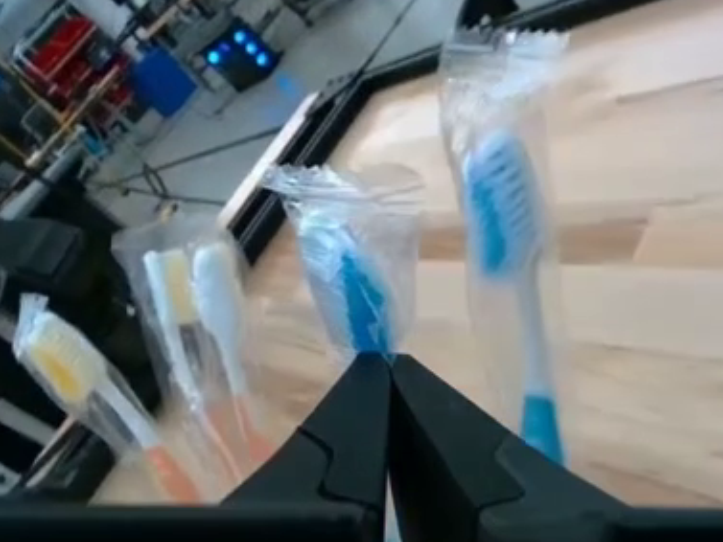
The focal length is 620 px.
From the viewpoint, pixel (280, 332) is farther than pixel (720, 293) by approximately 21.6 centimetres.
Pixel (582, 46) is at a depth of 46.1 centimetres.
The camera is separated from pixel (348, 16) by 446.0 centimetres.
